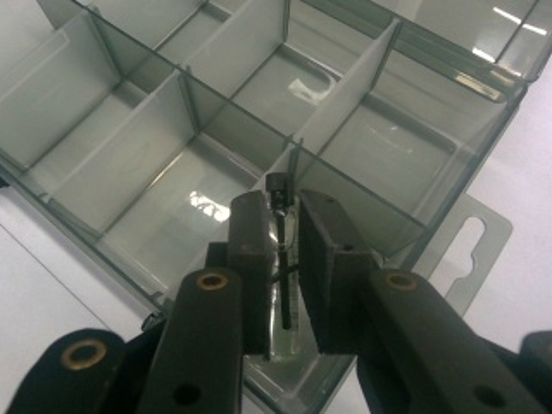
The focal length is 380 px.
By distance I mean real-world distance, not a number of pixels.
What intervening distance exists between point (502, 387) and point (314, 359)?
90 mm

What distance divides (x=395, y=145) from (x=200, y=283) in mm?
125

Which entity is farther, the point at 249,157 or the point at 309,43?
the point at 309,43

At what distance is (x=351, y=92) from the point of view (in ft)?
0.476

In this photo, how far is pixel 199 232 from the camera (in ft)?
0.491

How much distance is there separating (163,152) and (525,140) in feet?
0.509

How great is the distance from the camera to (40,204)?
108mm

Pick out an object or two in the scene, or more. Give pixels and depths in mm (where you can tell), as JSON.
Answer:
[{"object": "cross wall", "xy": [142, 130], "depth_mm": 128}, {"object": "small black screw", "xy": [282, 228], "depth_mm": 92}, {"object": "thin divider wall", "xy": [347, 95]}]

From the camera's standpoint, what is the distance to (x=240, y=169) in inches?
6.27

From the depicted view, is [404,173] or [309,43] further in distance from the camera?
[309,43]

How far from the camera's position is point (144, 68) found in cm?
14.7

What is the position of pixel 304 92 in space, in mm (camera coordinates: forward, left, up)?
(174, -13, 53)

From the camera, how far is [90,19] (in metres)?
0.138

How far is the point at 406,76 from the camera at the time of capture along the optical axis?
17.8 cm

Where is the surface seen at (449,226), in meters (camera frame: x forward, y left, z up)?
(0.117, -0.052, -0.006)

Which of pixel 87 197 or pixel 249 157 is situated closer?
pixel 87 197

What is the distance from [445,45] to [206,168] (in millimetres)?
101

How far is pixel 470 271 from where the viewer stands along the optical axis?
0.115 meters
